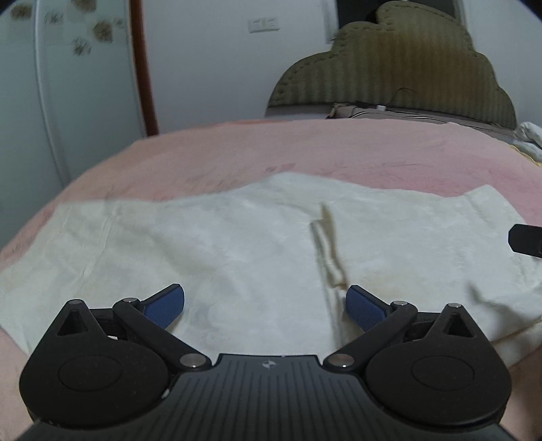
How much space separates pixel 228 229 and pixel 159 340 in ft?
0.49

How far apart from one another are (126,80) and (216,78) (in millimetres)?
609

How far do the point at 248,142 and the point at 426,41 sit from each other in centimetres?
157.2

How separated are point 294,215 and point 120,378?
20.2cm

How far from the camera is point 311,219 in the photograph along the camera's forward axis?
0.23 m

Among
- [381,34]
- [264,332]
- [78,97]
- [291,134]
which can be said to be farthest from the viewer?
[381,34]

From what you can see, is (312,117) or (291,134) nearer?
(291,134)

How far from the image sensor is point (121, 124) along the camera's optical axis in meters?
1.25

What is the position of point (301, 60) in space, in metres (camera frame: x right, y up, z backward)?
(0.193, 1.031, -1.282)

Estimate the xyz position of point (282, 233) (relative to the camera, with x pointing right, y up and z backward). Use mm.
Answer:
(10, -2, -211)

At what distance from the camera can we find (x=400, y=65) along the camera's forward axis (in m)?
1.18

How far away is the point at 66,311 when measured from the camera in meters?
0.07

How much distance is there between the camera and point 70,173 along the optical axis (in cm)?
86.5

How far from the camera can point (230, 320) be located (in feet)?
0.49

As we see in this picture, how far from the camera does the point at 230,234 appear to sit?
210 millimetres

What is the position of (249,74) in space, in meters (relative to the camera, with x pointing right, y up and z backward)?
(-0.130, 0.985, -1.378)

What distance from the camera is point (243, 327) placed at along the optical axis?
5.74 inches

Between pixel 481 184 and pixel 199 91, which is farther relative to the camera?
pixel 199 91

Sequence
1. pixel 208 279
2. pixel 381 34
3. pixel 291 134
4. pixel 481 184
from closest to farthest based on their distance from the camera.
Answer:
pixel 208 279 → pixel 481 184 → pixel 291 134 → pixel 381 34

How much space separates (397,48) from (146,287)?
69.05 inches

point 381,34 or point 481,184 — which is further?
point 381,34

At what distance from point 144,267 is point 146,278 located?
0.01 metres

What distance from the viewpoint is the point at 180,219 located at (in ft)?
0.77
